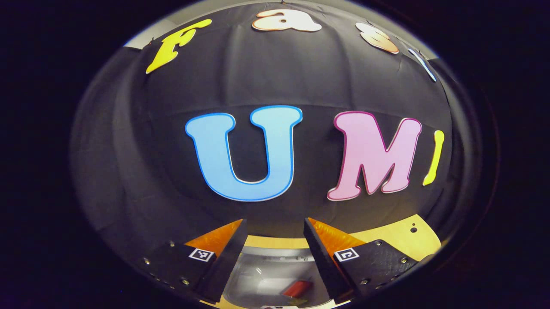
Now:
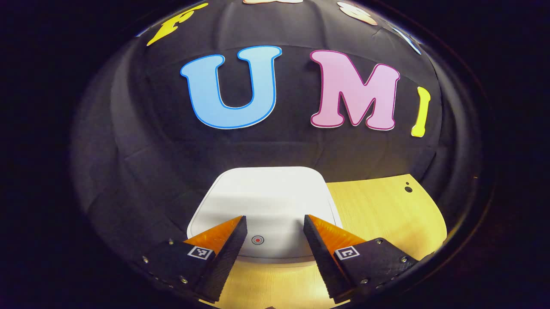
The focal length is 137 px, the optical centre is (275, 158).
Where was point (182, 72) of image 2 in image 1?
[187, 130]
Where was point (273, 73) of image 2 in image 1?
[292, 146]
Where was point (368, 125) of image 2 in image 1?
[383, 191]
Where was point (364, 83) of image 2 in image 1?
[386, 149]
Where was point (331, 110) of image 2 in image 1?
[350, 184]
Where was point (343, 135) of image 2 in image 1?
[358, 202]
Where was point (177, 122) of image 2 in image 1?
[187, 183]
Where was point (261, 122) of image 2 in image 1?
[277, 197]
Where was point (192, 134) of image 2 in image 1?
[203, 197]
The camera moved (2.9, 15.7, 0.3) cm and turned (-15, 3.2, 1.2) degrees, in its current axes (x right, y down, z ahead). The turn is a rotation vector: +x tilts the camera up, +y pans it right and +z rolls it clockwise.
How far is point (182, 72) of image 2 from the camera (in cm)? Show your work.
Match in image 1: (187, 130)
Lens distortion: too large to triangulate
Depth ≈ 29.7 cm
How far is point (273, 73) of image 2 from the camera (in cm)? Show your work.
Match in image 1: (292, 146)
Lens distortion: too large to triangulate
Depth ≈ 34.0 cm
